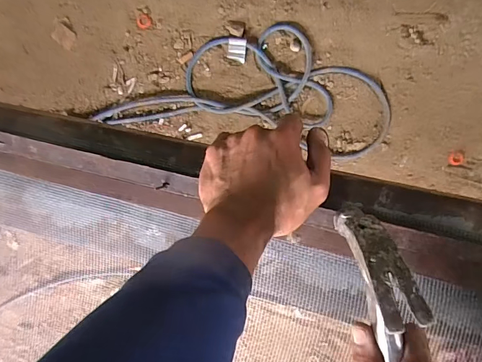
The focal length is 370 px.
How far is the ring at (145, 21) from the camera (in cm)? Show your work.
Edges: (144, 13), (144, 29)
Real size ≈ 3.3 cm
Apparent size = 29 − 13 = 16 px
Depth = focal length × real size / apparent size = 370 × 3.3 / 16 = 76.3 cm
